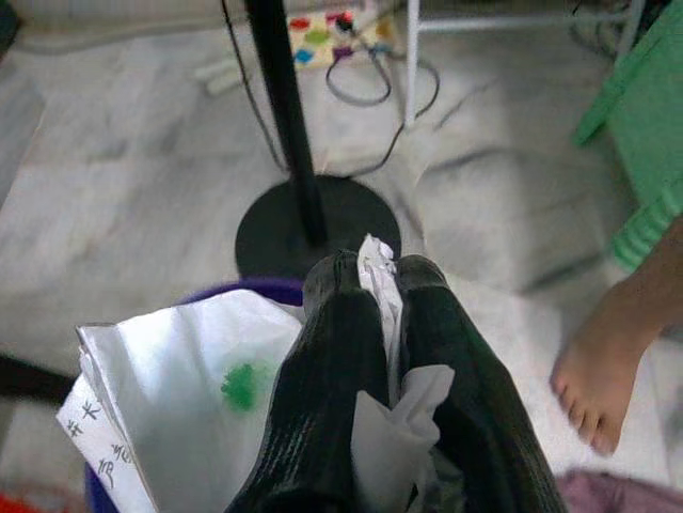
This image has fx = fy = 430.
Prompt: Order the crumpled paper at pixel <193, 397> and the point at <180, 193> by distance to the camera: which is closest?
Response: crumpled paper at pixel <193, 397>

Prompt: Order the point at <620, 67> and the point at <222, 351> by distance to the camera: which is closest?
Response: point at <222, 351>

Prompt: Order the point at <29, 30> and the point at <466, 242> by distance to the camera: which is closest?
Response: point at <466, 242>

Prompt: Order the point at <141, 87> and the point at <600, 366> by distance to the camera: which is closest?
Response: point at <600, 366>

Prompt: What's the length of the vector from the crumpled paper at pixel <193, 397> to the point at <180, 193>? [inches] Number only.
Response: 32.3

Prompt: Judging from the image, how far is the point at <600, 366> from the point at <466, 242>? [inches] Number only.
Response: 11.0

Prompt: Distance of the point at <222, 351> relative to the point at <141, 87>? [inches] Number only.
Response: 41.4

